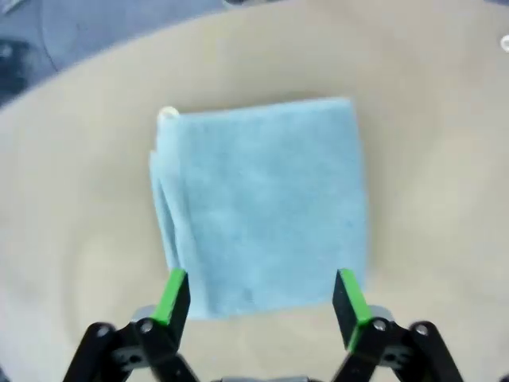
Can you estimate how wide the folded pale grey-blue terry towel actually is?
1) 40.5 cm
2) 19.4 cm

2

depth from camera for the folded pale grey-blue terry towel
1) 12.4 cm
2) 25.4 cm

2

